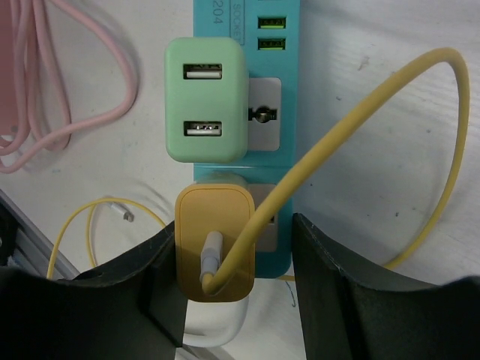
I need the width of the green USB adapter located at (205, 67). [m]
0.028 m
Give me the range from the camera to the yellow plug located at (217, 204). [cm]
10.3 cm
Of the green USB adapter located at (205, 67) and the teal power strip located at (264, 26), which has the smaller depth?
The green USB adapter
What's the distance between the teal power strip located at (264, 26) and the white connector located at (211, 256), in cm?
10.2 cm
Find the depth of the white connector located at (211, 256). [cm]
9.6 cm
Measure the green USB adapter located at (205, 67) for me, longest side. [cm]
4.1 cm
